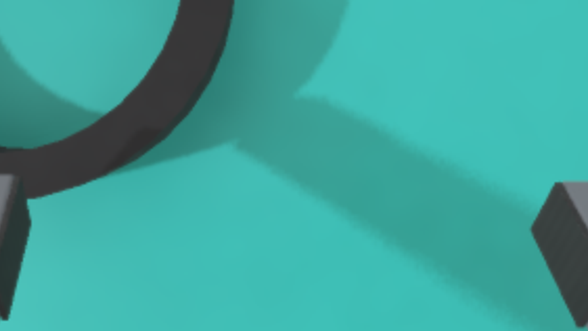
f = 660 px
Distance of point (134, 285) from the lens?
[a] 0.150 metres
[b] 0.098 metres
[a]
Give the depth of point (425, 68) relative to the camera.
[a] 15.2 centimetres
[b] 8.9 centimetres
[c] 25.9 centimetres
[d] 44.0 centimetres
[a]
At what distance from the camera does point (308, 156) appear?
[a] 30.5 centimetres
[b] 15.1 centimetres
[b]
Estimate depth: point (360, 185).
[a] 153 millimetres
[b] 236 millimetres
[a]
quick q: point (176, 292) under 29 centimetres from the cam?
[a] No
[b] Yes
[b]
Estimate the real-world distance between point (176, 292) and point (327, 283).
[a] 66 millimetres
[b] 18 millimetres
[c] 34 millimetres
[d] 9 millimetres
[c]
